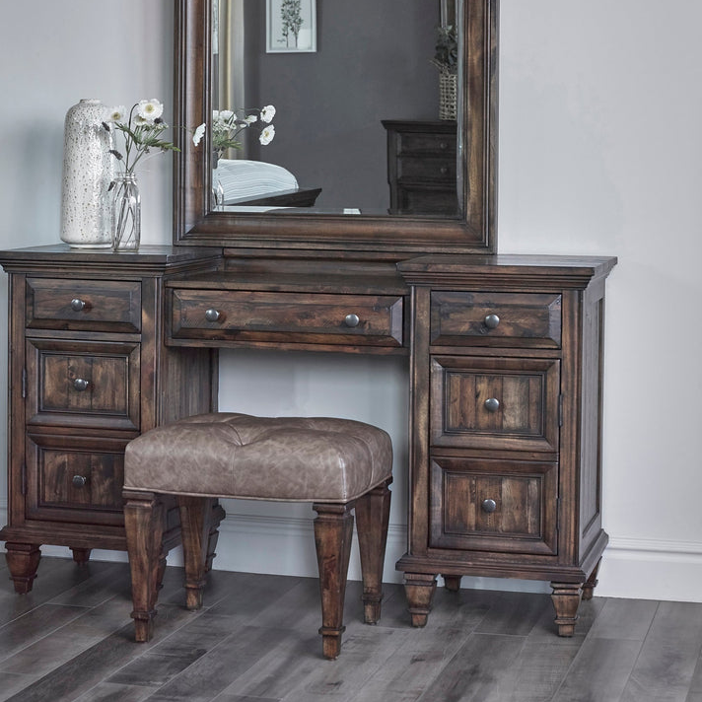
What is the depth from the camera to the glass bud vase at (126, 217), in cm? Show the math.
Edge pixels: (125, 173), (127, 250)
Actual size across the line of sight ≈ 20.2 cm
Apparent size = √((127 - 125)² + (250 - 173)²) = 77 px
Focal length ≈ 1310 px
Depth = focal length · actual size / apparent size = 1310 · 20.2 / 77 = 343.7 cm
